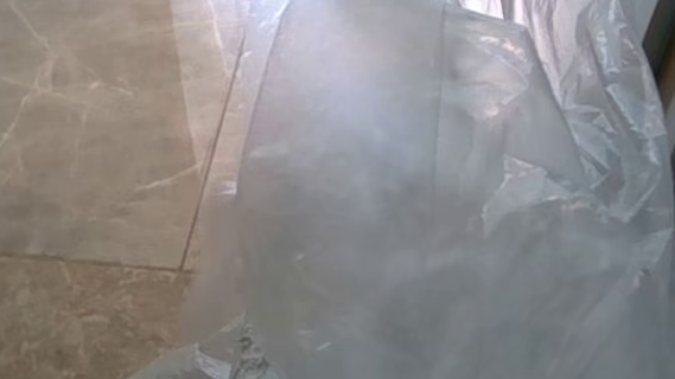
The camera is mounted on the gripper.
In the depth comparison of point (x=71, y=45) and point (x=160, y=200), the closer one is point (x=160, y=200).
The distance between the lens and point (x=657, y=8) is 17.3 inches.
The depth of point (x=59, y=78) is 47.1 inches.
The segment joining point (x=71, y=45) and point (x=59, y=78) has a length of 3.5 inches.
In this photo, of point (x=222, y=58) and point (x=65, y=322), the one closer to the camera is point (x=65, y=322).
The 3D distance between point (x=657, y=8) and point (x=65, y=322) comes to 28.1 inches.
